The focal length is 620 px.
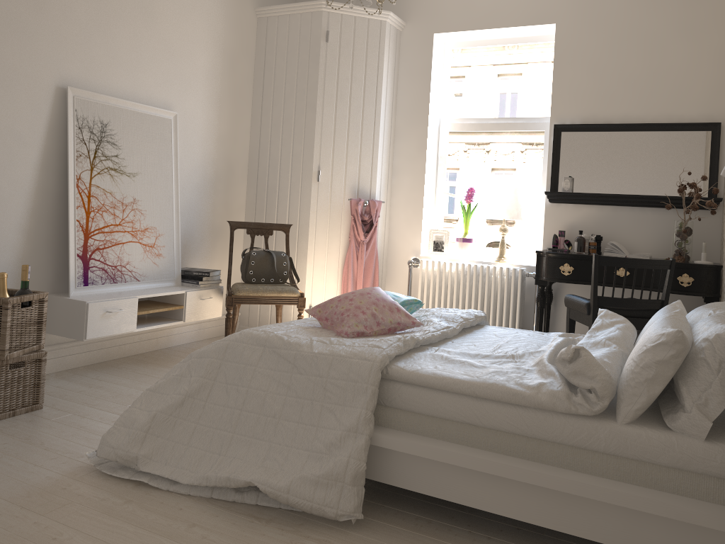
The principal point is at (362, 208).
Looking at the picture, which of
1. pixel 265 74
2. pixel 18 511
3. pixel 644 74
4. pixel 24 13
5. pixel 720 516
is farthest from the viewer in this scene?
pixel 265 74

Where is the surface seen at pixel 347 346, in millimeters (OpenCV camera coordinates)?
(-55, 494, 2245)

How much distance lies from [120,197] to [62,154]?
42 cm

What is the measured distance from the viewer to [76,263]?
3.46 m

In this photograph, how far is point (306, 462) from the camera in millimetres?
2043

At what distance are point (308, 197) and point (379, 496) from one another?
2785mm

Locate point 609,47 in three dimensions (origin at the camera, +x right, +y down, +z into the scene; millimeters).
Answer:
(1743, -1135, 4400)

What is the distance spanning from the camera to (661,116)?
13.9 ft

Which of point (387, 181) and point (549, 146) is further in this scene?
point (387, 181)

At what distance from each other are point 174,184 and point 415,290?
80.4 inches

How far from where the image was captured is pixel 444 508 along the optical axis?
7.07 ft

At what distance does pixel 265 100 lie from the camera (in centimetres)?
494

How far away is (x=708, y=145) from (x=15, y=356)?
4.17 m

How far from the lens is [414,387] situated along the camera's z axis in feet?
6.90

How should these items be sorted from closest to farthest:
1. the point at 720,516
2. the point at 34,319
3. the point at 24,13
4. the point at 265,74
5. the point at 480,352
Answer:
the point at 720,516 → the point at 480,352 → the point at 34,319 → the point at 24,13 → the point at 265,74

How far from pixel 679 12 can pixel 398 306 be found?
308cm

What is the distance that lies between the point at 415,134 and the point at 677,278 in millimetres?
2193

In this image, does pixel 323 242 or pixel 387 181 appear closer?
pixel 323 242

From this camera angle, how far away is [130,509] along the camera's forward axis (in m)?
2.01

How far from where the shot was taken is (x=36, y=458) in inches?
92.7

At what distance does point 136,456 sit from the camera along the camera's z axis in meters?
2.22

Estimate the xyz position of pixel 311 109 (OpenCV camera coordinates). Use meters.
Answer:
(-0.38, -0.76, 4.74)

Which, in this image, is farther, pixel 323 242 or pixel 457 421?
pixel 323 242
